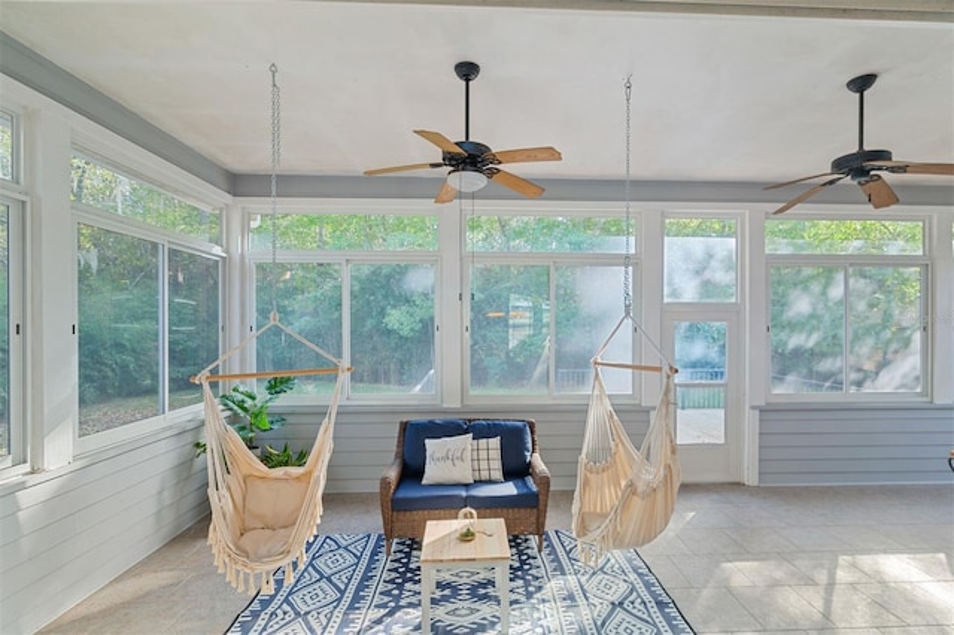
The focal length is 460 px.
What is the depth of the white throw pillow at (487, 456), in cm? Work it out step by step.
Endpoints: (487, 437), (487, 482)
True size ≈ 33.3 cm
Size in pixels = 482 − 437 = 45 px
Distance = focal length × true size / size in pixels = 460 × 33.3 / 45 = 340.4 cm
